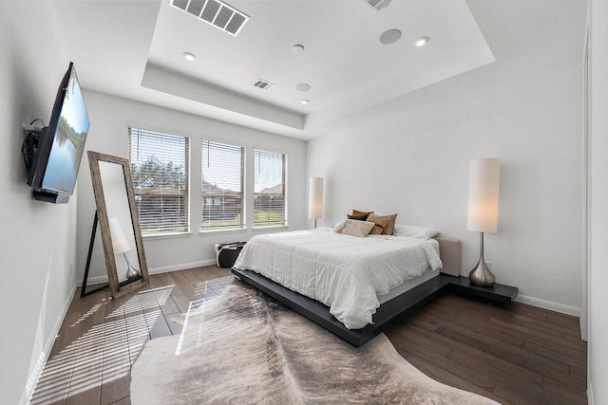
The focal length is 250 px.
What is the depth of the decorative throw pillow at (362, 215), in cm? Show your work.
Edges: (352, 210), (374, 212)
Physical size ≈ 37.7 cm
Size in pixels = √((374 - 352)² + (212 - 210)²) = 22 px
Distance = focal length · physical size / size in pixels = 250 · 37.7 / 22 = 428.4 cm
